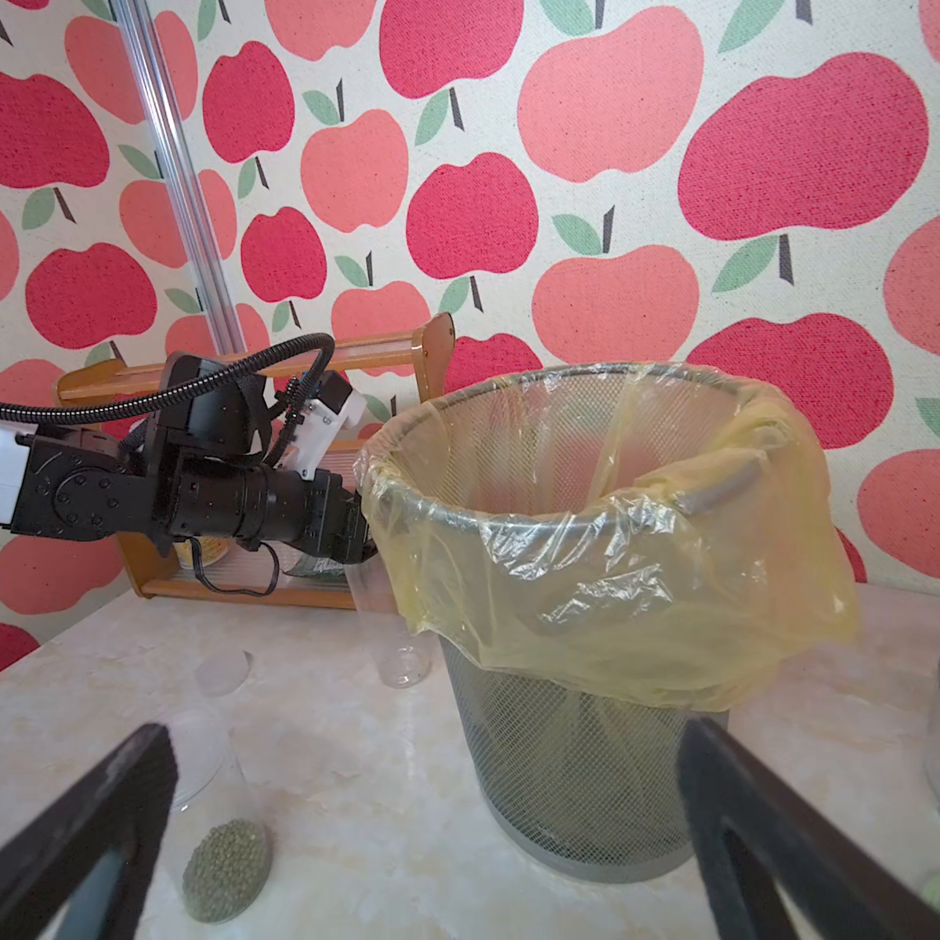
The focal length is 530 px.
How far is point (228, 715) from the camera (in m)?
0.54
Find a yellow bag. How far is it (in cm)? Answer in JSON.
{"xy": [605, 533], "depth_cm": 22.4}
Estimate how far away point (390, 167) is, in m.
0.71
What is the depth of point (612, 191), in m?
0.58
